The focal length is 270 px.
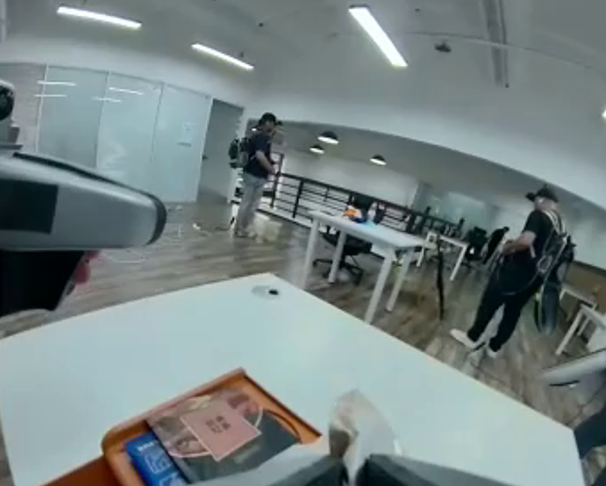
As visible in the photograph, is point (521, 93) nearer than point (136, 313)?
No

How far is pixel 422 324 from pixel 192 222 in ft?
11.778

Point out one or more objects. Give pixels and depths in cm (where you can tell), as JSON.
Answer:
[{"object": "brown packet", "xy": [208, 433], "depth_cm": 15.2}, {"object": "tray", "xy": [79, 474]}]

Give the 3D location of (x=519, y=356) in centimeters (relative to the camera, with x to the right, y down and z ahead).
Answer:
(213.5, 102.2, 196.6)

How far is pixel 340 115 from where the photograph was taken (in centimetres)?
480.3

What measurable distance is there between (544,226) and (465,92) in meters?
2.895

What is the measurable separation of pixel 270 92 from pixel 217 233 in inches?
139.10

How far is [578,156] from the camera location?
99.89 inches

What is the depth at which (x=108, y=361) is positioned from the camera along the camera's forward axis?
0.308 m

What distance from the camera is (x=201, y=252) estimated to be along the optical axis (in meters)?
3.045

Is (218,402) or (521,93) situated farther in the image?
(521,93)

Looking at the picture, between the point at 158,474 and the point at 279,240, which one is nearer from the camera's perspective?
the point at 158,474

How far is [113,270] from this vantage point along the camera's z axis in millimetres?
2244

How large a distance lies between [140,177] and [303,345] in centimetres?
555.1

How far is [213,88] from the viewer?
530.7 centimetres

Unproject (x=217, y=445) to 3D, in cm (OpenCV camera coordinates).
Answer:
(-6.2, 12.5, 14.3)

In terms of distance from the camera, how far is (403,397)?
0.327 m

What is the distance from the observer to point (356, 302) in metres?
2.441
